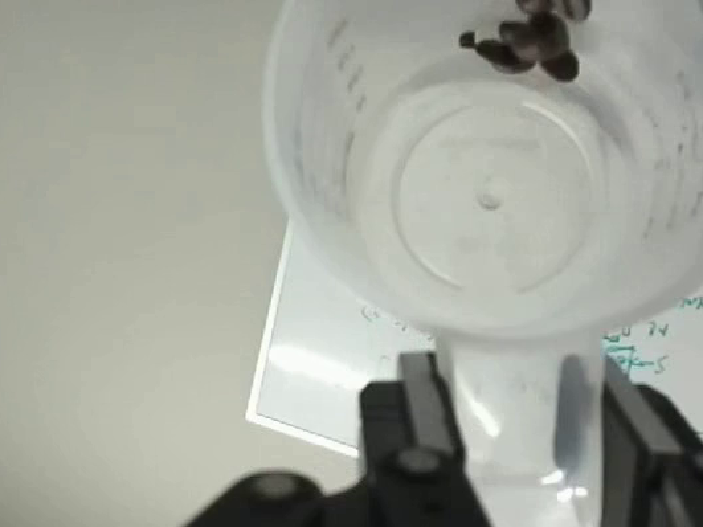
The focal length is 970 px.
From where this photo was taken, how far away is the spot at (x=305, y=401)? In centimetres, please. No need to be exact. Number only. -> 252
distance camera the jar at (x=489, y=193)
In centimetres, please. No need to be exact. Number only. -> 17
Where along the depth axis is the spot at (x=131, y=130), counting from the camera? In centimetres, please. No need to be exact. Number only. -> 249
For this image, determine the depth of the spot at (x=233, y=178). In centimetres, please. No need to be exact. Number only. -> 247
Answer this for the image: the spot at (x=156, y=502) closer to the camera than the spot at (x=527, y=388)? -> No
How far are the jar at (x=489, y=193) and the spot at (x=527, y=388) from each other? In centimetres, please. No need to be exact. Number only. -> 4
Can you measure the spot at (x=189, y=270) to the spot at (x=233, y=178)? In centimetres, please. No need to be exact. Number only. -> 27
